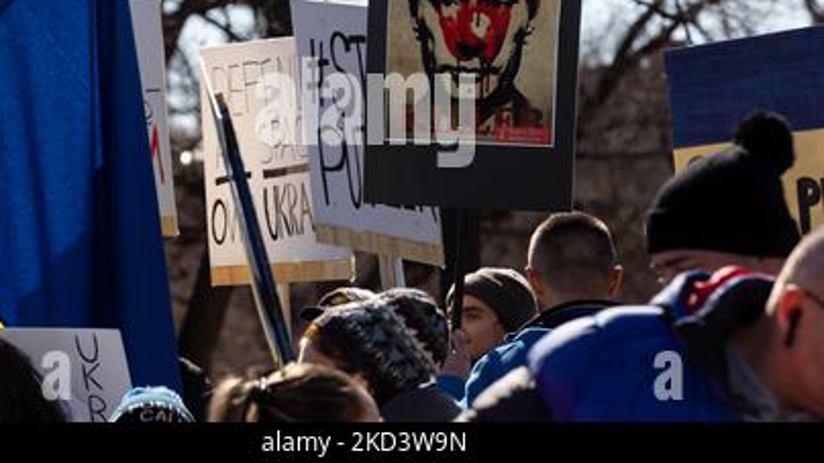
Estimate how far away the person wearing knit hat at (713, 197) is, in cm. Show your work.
Opposite edges: (761, 111), (761, 272)
Real size ~ 26.9 cm
Size in pixels = 272 - 111 = 161 px
Focal length ~ 3410 px
Depth = focal length * real size / size in pixels = 3410 * 26.9 / 161 = 569.7 cm
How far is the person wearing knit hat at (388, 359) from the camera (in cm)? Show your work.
Opposite edges: (318, 314), (458, 413)
Real size ~ 32.6 cm
Size in pixels = sqrt((458 - 318)**2 + (413 - 314)**2) = 171 px
Depth = focal length * real size / size in pixels = 3410 * 32.6 / 171 = 650.1 cm
